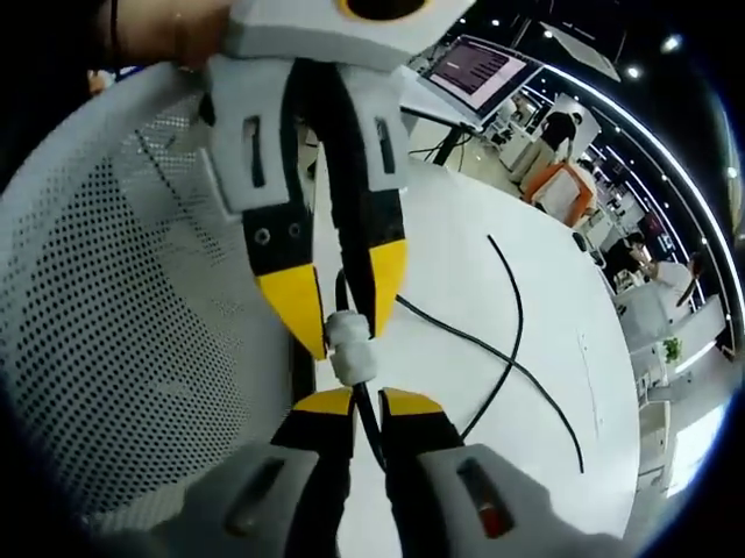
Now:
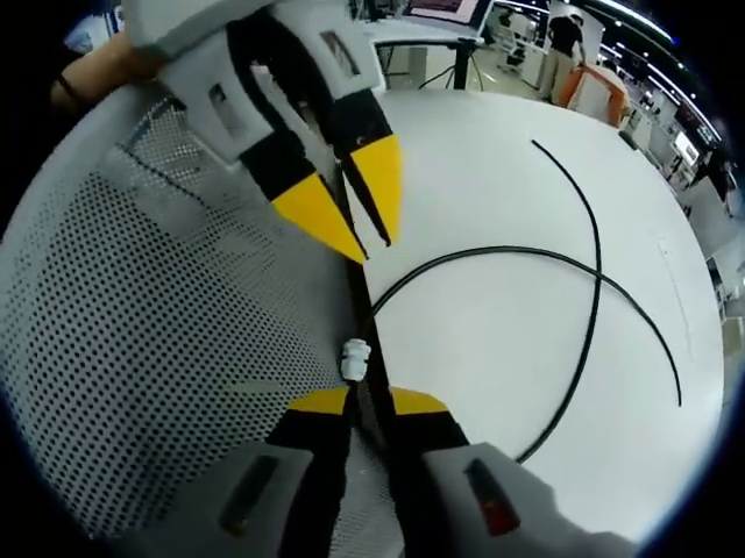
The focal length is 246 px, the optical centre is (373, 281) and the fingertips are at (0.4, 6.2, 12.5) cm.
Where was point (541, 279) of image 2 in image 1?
[457, 357]
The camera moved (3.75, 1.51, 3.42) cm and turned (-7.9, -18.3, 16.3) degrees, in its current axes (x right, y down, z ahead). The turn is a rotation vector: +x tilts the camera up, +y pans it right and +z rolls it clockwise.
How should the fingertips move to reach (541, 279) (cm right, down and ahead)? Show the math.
In image 1: (457, 357)
Lens distortion: too large to triangulate
Estimated depth ≈ 20.7 cm
Right of the camera ≈ 17.1 cm
Down from the camera ≈ -0.2 cm
Offset = (right, down, depth) − fingertips = (17.1, -0.2, 20.7) − (0.4, 6.2, 12.5) = (16.7, -6.4, 8.2) cm
If I closed now, would that point be between the fingertips? no
